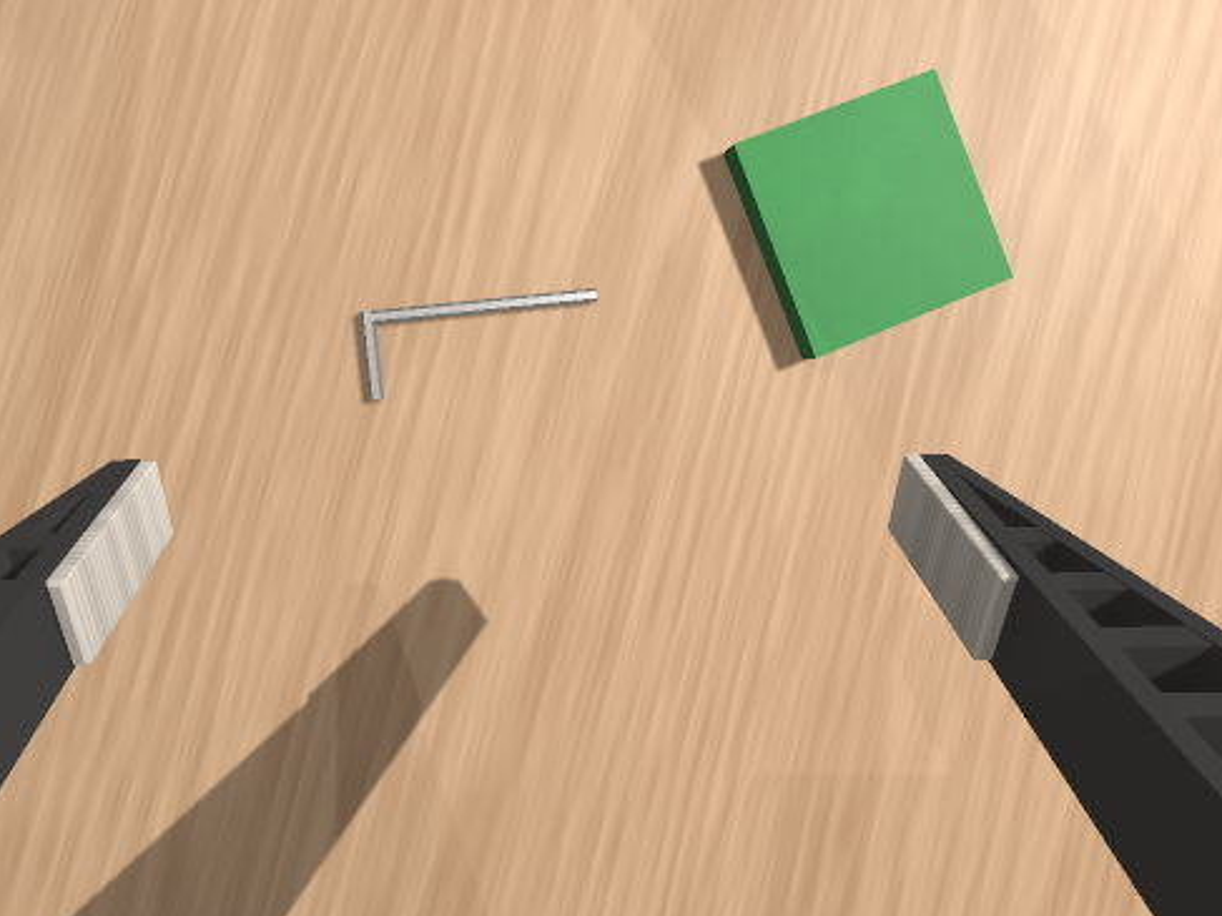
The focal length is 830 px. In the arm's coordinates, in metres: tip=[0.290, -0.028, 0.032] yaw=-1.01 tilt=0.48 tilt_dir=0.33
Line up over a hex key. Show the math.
Hex key: at (452, 309)
Going straight down, the gripper lands at: (494, 458)
Offset right in the picture ≈ -0.009 m
Offset up in the picture ≈ 0.033 m
Picture right, in the arm's axes = (cos(yaw), sin(yaw)) = (cos(-1.01), sin(-1.01)) = (0.532, -0.847)
Picture up, in the arm's axes = (-sin(yaw), cos(yaw)) = (0.847, 0.532)
Move = offset right * picture right + offset up * picture up = -0.009 * (0.532, -0.847) + 0.033 * (0.847, 0.532) = (0.023, 0.025) m
Target = tip + move = (0.290, -0.028) + (0.023, 0.025) = (0.313, -0.003) m
Distance to move = sqrt(0.023^2 + 0.025^2) = 0.034 m
Lined up already (within 0.02 m)? 0.034 >= 0.02, so no
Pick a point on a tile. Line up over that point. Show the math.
Tile: at (866, 214)
Going straight down, the gripper lands at: (494, 458)
Offset right in the picture ≈ 0.084 m
Offset up in the picture ≈ 0.053 m
Picture right, in the arm's axes = (cos(yaw), sin(yaw)) = (cos(-1.01), sin(-1.01)) = (0.532, -0.847)
Picture up, in the arm's axes = (-sin(yaw), cos(yaw)) = (0.847, 0.532)
Move = offset right * picture right + offset up * picture up = 0.084 * (0.532, -0.847) + 0.053 * (0.847, 0.532) = (0.090, -0.043) m
Target = tip + move = (0.290, -0.028) + (0.090, -0.043) = (0.380, -0.071) m
Distance to move = sqrt(0.090^2 + (-0.043)^2) = 0.100 m
Lined up already (within 0.02 m)? 0.100 >= 0.02, so no
